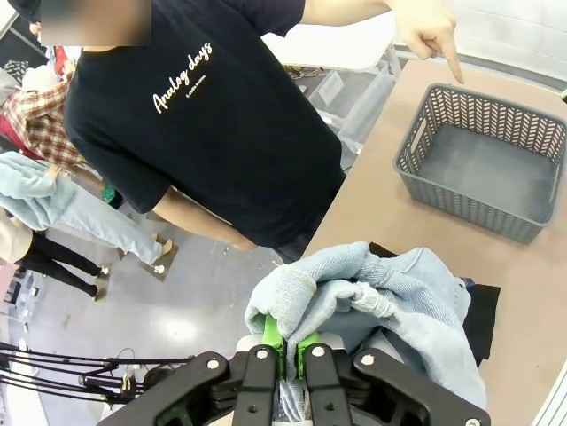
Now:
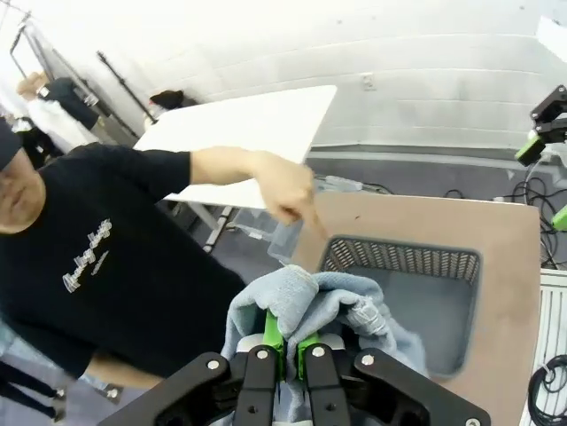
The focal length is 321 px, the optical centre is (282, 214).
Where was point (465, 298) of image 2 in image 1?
[547, 173]
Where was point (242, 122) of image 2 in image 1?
out of view
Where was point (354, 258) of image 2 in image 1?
[448, 115]
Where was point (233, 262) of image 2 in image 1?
hidden
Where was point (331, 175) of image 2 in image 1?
hidden
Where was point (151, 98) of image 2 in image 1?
out of view
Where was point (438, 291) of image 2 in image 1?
[522, 161]
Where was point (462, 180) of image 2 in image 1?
hidden
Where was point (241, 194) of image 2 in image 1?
[330, 57]
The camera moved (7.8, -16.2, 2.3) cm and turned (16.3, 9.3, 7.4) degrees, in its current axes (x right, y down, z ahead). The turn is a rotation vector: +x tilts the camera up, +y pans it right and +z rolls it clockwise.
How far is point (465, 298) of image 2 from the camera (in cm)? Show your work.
In image 1: (547, 173)
Lens distortion: too large to triangulate
Depth ≈ 55.7 cm
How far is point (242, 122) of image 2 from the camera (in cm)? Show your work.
In image 1: out of view, so can't triangulate
Depth ≈ 129.3 cm
